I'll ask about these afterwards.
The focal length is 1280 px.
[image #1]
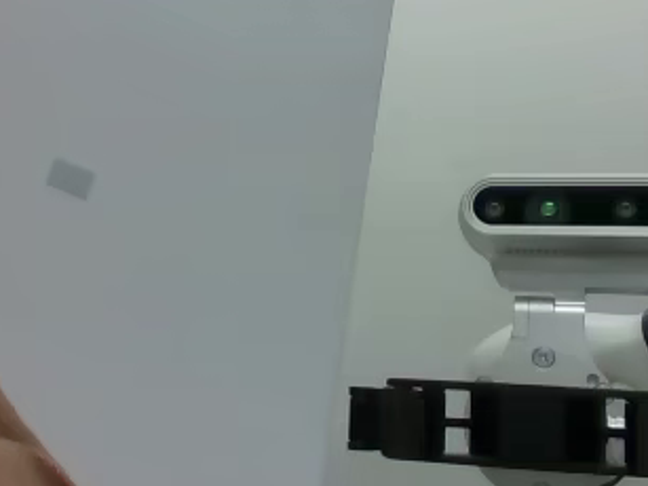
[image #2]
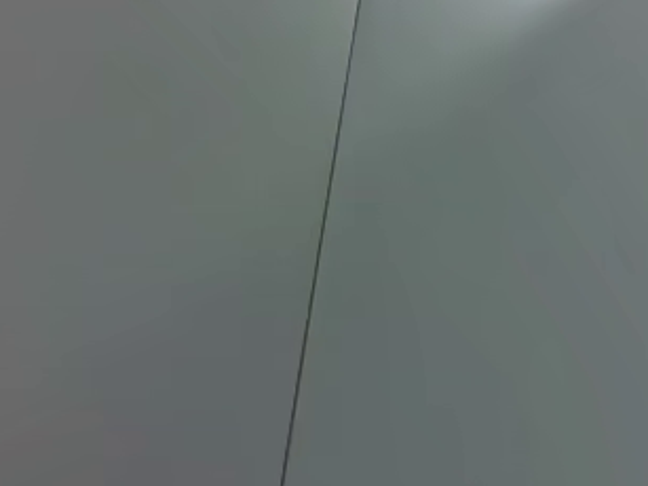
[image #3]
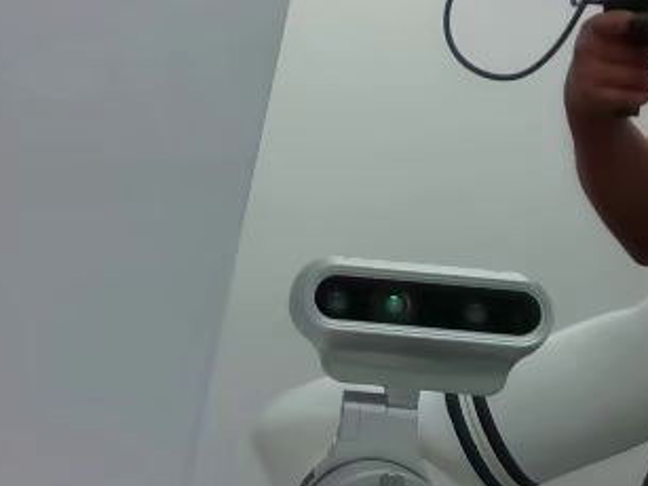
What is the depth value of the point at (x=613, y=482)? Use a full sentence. From where the picture was taken, the point at (x=613, y=482) is about 1778 mm away.
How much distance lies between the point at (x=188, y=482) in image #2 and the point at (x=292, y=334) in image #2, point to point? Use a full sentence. The point at (x=188, y=482) in image #2 and the point at (x=292, y=334) in image #2 are 108 mm apart.
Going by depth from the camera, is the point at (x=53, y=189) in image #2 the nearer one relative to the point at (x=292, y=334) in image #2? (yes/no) Yes
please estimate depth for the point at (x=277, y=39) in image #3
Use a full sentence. The scene depth at the point at (x=277, y=39) in image #3 is 848 mm.
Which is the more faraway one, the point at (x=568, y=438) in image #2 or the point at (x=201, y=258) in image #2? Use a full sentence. Out of the point at (x=568, y=438) in image #2 and the point at (x=201, y=258) in image #2, the one further from the camera is the point at (x=568, y=438) in image #2.
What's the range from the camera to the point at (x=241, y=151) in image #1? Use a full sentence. From where the picture was taken, the point at (x=241, y=151) in image #1 is about 851 mm away.
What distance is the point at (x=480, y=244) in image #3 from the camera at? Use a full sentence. In camera coordinates, the point at (x=480, y=244) in image #3 has a depth of 1791 mm.
